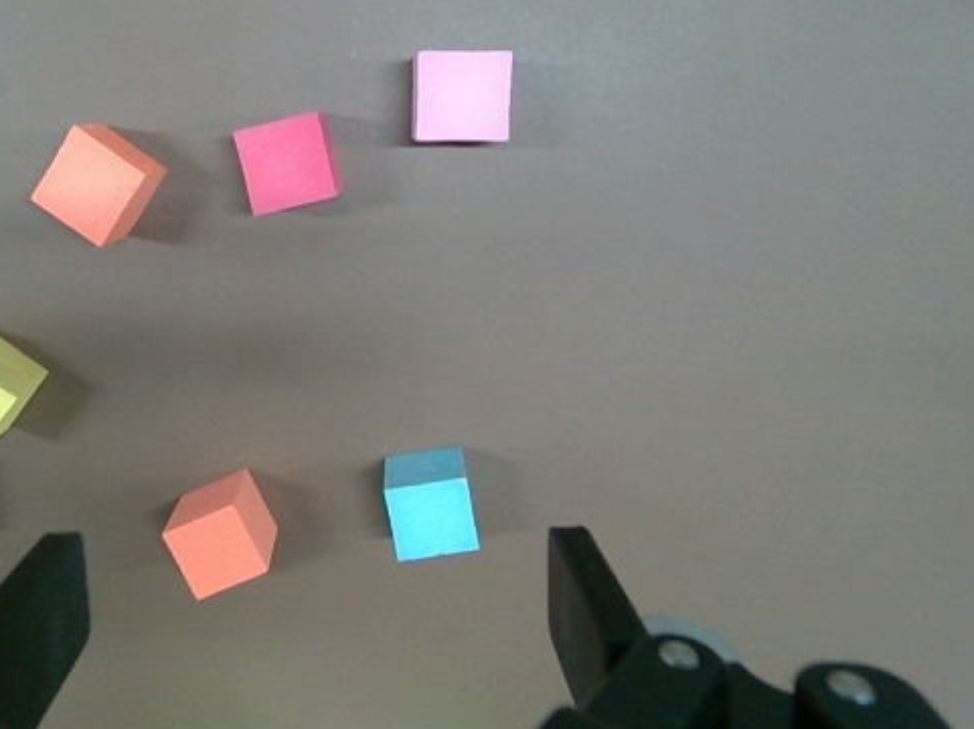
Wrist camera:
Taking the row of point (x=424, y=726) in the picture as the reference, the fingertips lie above it.
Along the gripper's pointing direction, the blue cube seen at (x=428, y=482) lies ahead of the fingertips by 388 millimetres.
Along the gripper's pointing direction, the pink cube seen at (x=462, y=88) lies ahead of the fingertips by 371 millimetres.
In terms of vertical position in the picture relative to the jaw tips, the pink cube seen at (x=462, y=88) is further up.
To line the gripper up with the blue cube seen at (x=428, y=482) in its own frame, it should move 56 millimetres to the right and 152 millimetres down.
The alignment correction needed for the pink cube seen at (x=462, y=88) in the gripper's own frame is 75 millimetres to the right and 128 millimetres up.
